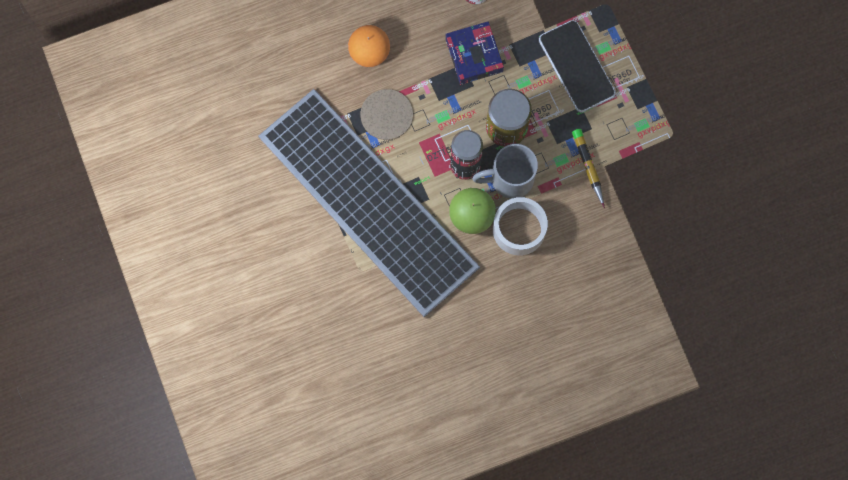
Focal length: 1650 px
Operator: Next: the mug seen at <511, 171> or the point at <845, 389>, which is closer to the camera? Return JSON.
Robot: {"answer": "mug seen at <511, 171>"}
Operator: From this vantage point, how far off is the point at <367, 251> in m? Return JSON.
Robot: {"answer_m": 2.84}
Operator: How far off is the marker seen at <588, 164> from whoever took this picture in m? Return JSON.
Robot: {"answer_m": 2.87}
